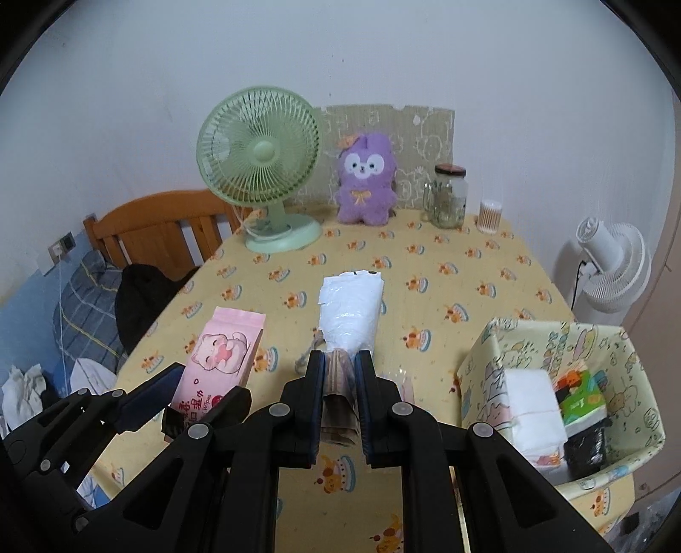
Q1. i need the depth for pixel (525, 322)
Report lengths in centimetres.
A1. 18.5

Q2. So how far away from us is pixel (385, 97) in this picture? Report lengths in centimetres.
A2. 48.6

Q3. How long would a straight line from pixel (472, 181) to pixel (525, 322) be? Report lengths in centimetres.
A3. 53.6

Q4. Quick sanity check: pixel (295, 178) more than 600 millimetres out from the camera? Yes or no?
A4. no

